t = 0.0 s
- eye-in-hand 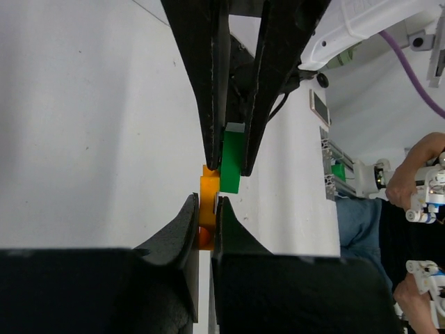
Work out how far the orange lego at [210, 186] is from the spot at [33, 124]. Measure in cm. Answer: 20.3 centimetres.
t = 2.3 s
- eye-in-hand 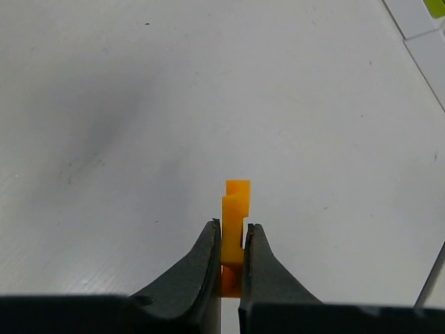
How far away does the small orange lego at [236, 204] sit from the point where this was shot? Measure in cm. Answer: 13.5 centimetres.
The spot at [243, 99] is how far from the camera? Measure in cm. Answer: 31.2 centimetres.
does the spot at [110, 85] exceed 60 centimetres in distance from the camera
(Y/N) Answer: N.
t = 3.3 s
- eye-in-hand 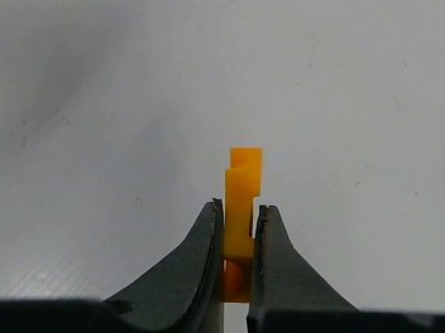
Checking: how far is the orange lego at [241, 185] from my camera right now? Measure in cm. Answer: 13.5 centimetres.
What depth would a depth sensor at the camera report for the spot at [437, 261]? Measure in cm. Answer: 41.2 centimetres.
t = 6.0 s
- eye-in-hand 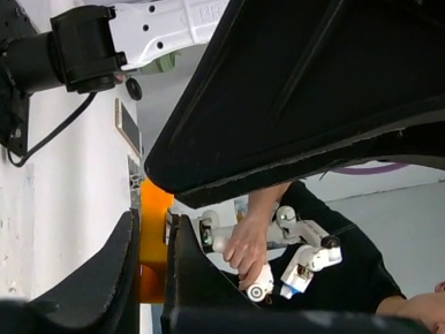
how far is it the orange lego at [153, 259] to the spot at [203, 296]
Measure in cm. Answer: 2.3 centimetres.
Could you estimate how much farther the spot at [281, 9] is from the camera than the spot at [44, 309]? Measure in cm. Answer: 5.5 centimetres.
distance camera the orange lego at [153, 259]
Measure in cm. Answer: 10.1 centimetres.
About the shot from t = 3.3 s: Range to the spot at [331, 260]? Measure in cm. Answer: 35.2 centimetres.
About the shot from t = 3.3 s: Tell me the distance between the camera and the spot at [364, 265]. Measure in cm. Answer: 36.9 centimetres.
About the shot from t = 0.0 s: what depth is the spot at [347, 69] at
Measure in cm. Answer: 110.5 centimetres.
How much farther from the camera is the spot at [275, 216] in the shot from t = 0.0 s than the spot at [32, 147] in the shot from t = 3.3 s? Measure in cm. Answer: 31.4 centimetres.
